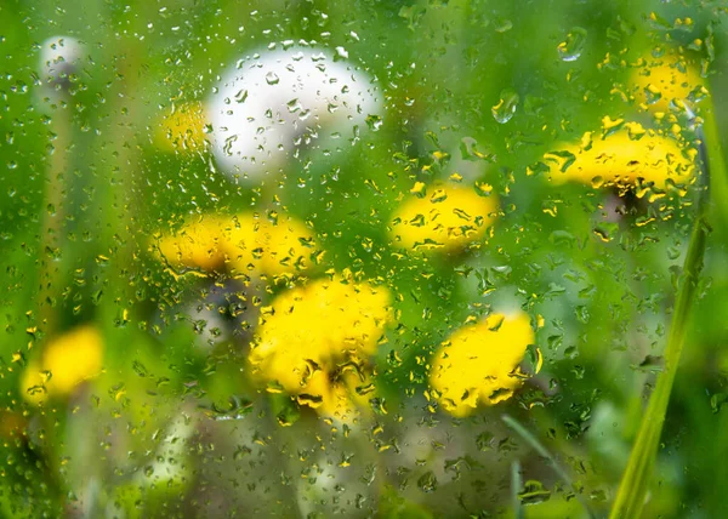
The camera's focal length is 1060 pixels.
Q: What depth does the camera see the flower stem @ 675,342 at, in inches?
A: 11.7 inches
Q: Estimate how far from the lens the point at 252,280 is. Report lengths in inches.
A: 11.6 inches
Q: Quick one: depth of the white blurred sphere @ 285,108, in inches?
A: 11.5 inches
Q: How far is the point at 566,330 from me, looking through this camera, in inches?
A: 11.6 inches
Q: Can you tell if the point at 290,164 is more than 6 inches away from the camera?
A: yes
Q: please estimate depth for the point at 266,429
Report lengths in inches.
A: 11.7 inches
